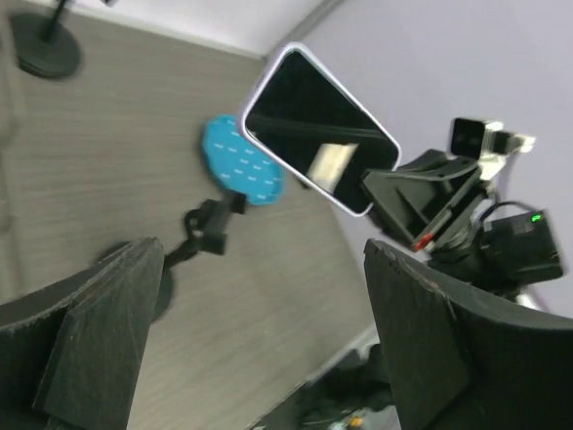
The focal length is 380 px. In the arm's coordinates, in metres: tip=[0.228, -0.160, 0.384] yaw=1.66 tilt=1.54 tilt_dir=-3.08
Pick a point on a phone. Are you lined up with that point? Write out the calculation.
Phone: pixel (319, 130)
Where the gripper would land, going straight down: (9, 389)
Gap right in the picture ≈ 0.076 m
Gap up in the picture ≈ 0.137 m
Picture right, in the arm's axes = (cos(yaw), sin(yaw)) = (cos(1.66), sin(1.66)) = (-0.089, 0.996)
Picture up, in the arm's axes = (-sin(yaw), cos(yaw)) = (-0.996, -0.089)
Move = gap right × picture right + gap up × picture up = 0.076 × (-0.089, 0.996) + 0.137 × (-0.996, -0.089) = (-0.143, 0.064) m
New position = tip + move = (0.228, -0.160) + (-0.143, 0.064) = (0.085, -0.096) m
Length of the move = √((-0.143)² + 0.064²) = 0.157 m
Lined up (within 0.02 m)? 0.157 ≥ 0.02, so no
